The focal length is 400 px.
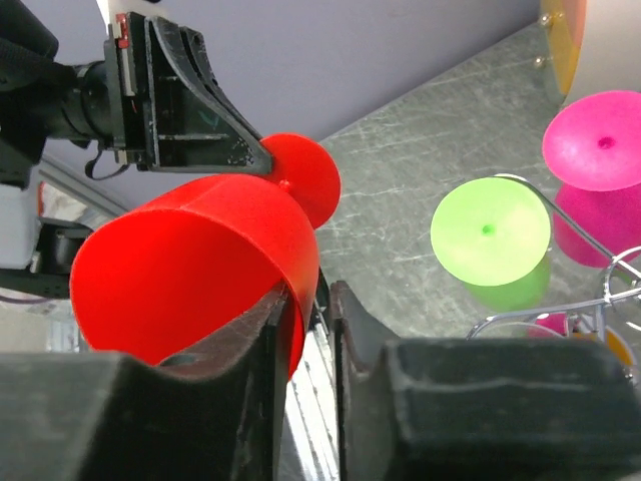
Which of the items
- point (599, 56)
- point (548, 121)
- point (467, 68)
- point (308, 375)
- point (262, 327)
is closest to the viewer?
point (262, 327)

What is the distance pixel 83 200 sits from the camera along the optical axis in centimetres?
71.5

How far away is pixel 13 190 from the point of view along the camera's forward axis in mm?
353

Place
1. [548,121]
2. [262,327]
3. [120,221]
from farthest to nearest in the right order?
[548,121], [120,221], [262,327]

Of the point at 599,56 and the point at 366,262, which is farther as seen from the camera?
the point at 366,262

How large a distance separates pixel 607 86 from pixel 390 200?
0.346 m

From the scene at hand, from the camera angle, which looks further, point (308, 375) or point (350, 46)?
point (350, 46)

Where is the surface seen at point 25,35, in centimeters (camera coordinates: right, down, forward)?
(-19.6, -13.1, 25.3)

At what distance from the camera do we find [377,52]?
718mm

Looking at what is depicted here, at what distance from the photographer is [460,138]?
693mm

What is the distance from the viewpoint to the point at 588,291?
52.3 centimetres

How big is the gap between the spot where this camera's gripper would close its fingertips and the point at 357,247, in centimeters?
52.6

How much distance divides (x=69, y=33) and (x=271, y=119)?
13.26 inches

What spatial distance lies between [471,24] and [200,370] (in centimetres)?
84.8

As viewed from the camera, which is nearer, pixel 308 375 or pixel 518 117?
pixel 308 375

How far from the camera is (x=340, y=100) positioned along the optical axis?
2.549 feet

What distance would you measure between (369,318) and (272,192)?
0.080 m

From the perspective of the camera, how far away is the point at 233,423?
0.222ft

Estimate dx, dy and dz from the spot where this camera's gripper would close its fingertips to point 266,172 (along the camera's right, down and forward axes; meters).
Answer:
(-0.039, -0.061, 0.119)

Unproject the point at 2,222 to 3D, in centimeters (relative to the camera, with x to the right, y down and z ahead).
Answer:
(-33.2, -1.5, 39.8)

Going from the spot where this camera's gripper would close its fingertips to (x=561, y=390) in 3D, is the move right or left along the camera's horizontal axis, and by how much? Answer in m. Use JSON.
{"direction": "right", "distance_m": 0.022}

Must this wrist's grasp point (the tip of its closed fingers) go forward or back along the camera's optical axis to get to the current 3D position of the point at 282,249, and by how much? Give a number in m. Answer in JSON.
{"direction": "back", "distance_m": 0.020}

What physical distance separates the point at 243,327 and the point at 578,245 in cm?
35.8

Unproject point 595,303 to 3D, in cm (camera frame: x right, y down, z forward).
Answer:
(16.2, 4.0, 23.6)

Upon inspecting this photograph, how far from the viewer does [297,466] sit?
21.71 inches

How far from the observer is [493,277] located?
0.837ft

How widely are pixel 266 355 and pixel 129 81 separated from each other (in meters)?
0.229
